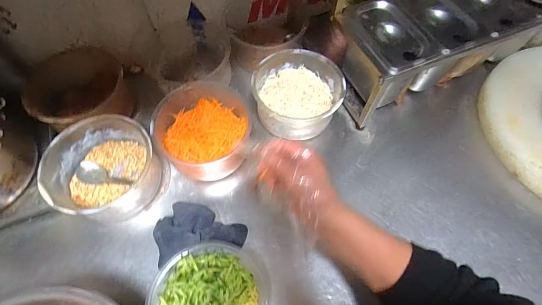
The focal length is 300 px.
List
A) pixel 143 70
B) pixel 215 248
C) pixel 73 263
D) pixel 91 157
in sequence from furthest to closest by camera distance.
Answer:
pixel 143 70 > pixel 91 157 > pixel 73 263 > pixel 215 248

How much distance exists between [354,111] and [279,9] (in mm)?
319

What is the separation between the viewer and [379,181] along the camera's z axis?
590mm

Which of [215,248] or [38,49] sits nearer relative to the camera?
[215,248]

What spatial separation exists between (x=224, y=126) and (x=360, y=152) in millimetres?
279

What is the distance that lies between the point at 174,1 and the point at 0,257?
22.39 inches

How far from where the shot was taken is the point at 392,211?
56.5 centimetres

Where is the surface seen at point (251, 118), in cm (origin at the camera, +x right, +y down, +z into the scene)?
(-4.2, -7.1, 64.1)

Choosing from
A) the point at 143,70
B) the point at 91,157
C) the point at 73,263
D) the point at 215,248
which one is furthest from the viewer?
the point at 143,70

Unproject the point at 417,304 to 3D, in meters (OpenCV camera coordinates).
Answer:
(0.166, 0.172, 0.343)

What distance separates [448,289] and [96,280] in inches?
20.31

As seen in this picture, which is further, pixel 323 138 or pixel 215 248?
pixel 323 138

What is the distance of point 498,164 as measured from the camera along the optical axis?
0.608 metres

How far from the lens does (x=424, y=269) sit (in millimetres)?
345

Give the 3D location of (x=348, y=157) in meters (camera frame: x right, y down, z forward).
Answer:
(0.155, 0.009, 0.609)

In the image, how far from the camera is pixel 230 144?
1.876 feet

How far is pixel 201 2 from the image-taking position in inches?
25.23

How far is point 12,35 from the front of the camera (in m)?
0.548

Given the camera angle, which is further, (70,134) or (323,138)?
(323,138)

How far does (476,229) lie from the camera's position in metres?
0.554

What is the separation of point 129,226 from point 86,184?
11.6 centimetres

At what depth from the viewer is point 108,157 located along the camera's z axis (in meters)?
0.586

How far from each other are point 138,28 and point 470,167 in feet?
2.402
